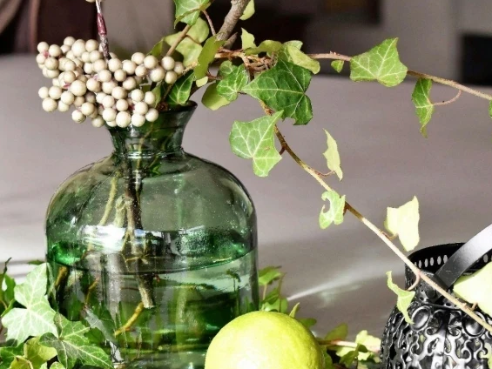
depth reading for the large green glass jar near 152,257 ... 88 centimetres
measured depth of the green leaf near 33,307 ... 90 centimetres
distance the yellow-green lemon near 266,365 to the green leaf near 33,307 ... 15 centimetres
camera-to-white berry cluster near 102,83 distance ... 84 centimetres
camera range to the yellow-green lemon near 266,365 ... 83 centimetres
depth of the spot at 112,104 ... 84 centimetres
viewer distance to the spot at 487,278 ... 76 centimetres
the spot at 427,323 depth (from camera) ... 79 centimetres
